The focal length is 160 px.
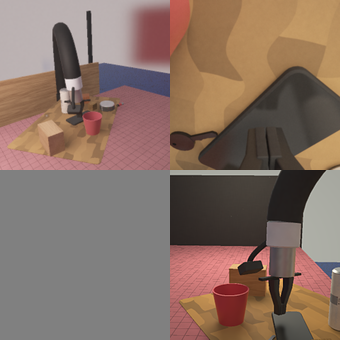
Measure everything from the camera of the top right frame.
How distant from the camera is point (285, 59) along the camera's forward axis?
110 millimetres

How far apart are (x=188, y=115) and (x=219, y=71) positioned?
2.31 inches

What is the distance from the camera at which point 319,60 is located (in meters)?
0.11

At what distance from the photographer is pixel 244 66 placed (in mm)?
114

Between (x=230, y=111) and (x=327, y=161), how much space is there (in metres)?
0.12

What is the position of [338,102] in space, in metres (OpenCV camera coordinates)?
(0.062, 0.013, 0.119)

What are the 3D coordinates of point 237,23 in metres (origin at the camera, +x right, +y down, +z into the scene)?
(-0.011, -0.038, 0.098)

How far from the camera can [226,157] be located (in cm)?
16.6

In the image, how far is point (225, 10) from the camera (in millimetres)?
94

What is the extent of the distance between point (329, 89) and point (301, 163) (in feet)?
0.35

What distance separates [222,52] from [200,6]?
0.03m

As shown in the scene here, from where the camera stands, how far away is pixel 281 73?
11.6 cm

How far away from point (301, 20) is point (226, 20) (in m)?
0.04

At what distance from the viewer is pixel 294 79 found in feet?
0.36

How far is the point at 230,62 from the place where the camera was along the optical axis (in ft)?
0.37

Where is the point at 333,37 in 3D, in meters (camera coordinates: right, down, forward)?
(0.049, -0.030, 0.100)

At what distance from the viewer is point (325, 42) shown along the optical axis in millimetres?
102
